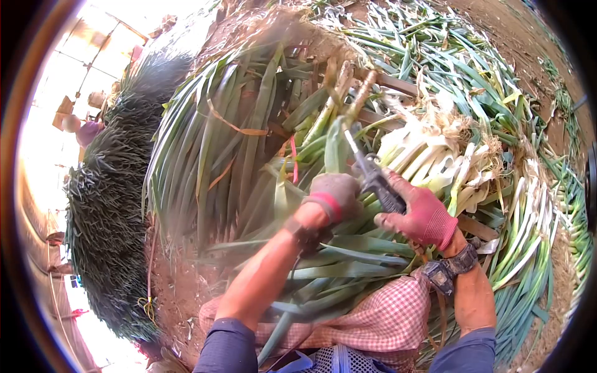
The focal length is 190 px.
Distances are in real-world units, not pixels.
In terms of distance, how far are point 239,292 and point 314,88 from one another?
0.534m

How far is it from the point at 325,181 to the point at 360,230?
152 mm

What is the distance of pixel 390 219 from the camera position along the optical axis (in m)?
0.267

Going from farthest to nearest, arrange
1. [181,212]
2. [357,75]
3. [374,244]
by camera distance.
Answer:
[357,75] > [181,212] > [374,244]

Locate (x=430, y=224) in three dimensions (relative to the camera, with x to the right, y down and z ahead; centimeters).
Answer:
(16.5, 4.8, 22.3)

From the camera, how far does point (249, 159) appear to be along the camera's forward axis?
0.446 meters

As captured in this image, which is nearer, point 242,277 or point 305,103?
point 242,277

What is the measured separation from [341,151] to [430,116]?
0.893 ft

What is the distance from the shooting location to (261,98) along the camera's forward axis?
1.402 ft

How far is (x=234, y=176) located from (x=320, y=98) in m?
0.305

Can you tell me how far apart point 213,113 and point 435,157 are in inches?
21.44

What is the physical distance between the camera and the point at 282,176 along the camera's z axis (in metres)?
0.400

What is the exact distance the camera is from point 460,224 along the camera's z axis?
0.396m

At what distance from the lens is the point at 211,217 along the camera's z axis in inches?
18.07

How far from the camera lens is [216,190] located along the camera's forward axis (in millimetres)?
442

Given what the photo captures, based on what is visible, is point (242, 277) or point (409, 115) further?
point (409, 115)

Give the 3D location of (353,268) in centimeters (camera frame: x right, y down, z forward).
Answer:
(7.3, 13.9, 30.5)

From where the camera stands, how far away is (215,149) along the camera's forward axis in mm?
408

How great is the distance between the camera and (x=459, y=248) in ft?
0.664

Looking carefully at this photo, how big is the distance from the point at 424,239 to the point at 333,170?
23.8 centimetres

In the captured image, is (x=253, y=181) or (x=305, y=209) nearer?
(x=305, y=209)

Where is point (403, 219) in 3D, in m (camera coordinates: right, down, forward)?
(0.132, 0.043, 0.248)

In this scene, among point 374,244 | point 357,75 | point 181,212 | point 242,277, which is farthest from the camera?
point 357,75
